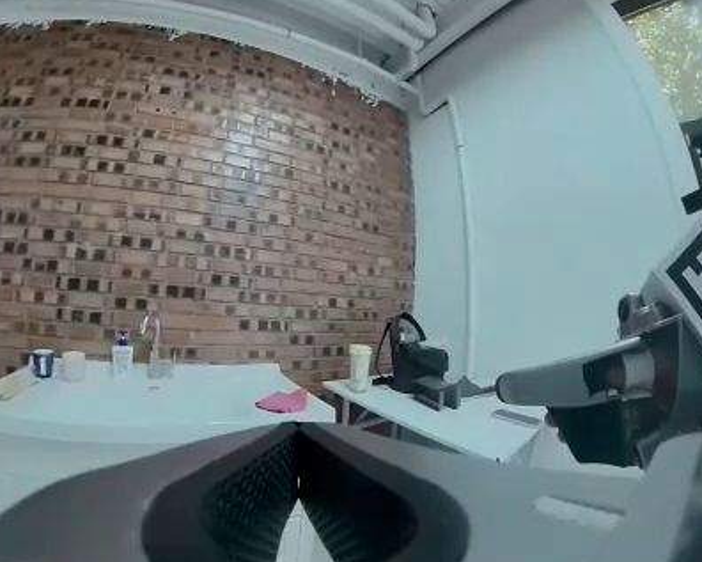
1. How far away does the spot at pixel 396,362 sit from the point where this was shot? I need it in cm. No need to be exact.
118
2. How far away does the spot at pixel 153,213 sit from the point where this was shot? I need it in cm. No need to be exact.
89
3. How far away does the spot at pixel 272,250 sit from the point where this was shot? I need it in cm. No need to be exact.
120
4. How far away does the spot at pixel 117,351 sit from the point where this was shot? I need it in cm. No need to be exact.
69
5. How far away does the spot at pixel 192,332 sit from the point where this was shot? I need it in cm. No need to be exact.
94
6. How far away does the spot at pixel 240,243 sit from the point where this was shot? I need it in cm. No need to be exact.
111
7. How much distance separates the camera from the spot at pixel 137,328? I need it in cm. No need to be exact.
81
8. What's the as-the-crow-flies distance from the spot at pixel 192,332 to the spot at pixel 137,328? I need it in cm. No need to be exact.
22
